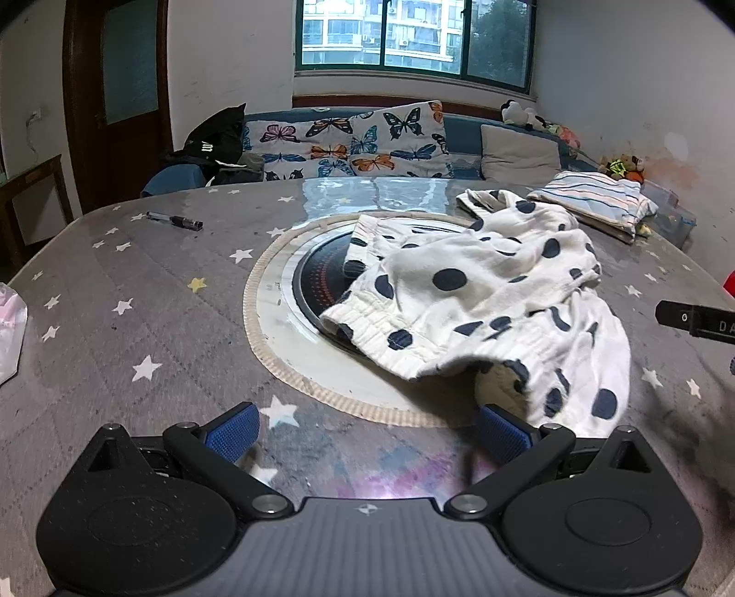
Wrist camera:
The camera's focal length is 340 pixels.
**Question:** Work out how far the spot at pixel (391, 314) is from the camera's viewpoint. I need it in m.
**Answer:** 0.238 m.

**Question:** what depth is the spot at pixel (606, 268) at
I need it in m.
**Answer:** 0.344 m.

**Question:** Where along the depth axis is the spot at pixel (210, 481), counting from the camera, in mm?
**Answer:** 67 mm.

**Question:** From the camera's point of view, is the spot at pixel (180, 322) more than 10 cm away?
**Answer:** Yes.

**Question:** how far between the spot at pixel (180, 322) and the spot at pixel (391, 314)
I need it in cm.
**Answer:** 16.3 cm.

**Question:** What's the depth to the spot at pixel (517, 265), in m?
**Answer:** 0.247 m.

